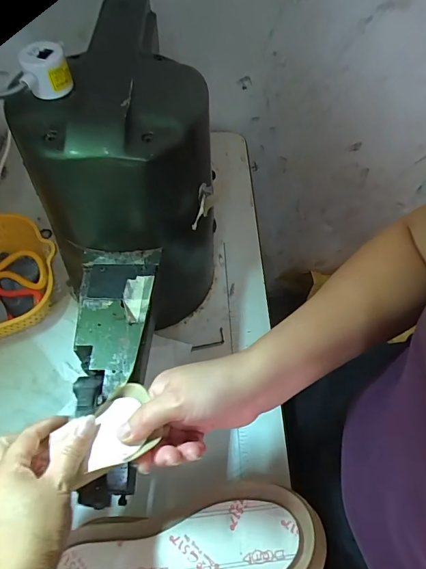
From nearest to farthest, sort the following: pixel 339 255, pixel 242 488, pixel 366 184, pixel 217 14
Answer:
pixel 242 488 → pixel 217 14 → pixel 366 184 → pixel 339 255

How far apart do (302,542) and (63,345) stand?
0.400m

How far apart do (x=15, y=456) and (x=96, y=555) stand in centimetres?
15.4

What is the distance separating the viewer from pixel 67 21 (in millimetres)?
682

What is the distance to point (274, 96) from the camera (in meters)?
0.817

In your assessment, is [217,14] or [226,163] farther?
[226,163]

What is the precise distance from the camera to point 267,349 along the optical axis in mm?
325

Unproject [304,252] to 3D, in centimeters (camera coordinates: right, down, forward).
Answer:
(32.0, -11.1, 133.5)

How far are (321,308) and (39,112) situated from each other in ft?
1.034

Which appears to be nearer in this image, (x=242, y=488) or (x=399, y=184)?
(x=242, y=488)

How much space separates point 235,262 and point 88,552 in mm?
456

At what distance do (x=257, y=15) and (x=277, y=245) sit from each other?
74.3 cm

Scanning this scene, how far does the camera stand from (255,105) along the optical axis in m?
0.828

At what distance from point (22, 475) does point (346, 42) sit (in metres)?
0.839

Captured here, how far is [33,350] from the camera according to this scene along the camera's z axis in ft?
1.867

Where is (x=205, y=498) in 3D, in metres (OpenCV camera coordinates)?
(-0.008, 0.220, 0.393)

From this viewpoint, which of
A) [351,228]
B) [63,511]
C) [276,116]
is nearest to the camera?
[63,511]

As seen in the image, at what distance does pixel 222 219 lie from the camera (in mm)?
692

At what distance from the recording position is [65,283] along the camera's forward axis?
0.629m

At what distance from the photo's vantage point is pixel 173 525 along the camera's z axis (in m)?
0.371

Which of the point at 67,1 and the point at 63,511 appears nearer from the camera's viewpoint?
the point at 63,511

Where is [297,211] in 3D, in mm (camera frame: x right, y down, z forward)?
(247, -211, 1106)

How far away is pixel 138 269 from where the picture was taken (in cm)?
42.5
